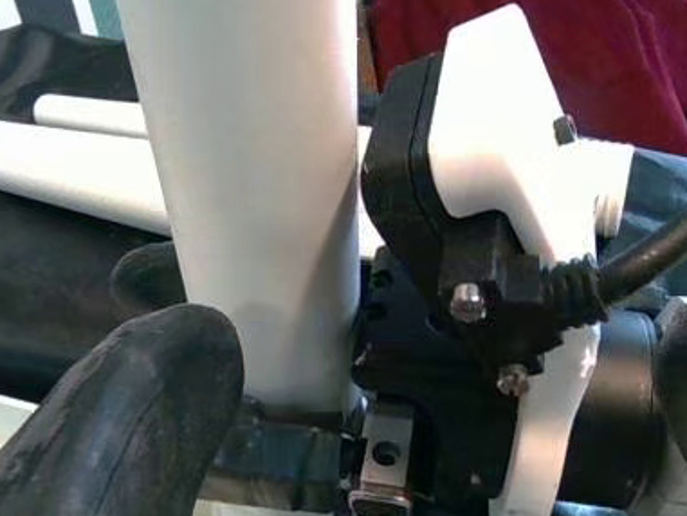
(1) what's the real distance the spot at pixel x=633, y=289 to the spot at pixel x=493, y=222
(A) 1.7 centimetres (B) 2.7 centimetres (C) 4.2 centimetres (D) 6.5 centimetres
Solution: (B)
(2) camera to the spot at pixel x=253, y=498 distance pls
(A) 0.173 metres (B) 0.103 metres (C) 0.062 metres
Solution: (A)
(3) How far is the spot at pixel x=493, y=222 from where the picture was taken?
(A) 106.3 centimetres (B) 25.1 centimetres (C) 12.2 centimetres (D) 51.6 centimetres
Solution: (C)
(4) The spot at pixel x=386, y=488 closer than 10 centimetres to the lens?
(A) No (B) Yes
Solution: (A)
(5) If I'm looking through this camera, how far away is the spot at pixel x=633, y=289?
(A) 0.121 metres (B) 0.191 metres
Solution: (A)
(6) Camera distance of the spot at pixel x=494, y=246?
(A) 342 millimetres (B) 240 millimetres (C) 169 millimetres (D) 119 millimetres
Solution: (D)
